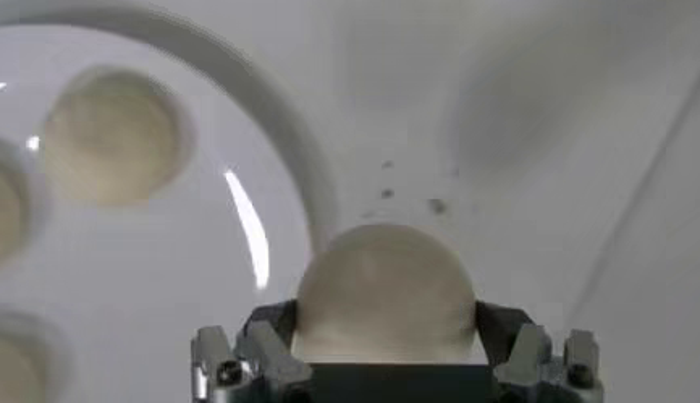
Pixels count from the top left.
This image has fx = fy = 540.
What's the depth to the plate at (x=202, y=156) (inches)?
14.4
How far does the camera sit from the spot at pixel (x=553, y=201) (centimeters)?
42.7
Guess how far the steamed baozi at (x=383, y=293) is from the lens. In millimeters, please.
196
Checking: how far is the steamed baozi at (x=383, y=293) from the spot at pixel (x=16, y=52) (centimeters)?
28.0
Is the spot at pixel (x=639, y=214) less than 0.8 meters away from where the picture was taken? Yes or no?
yes
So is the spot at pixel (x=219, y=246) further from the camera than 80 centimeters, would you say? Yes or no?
no
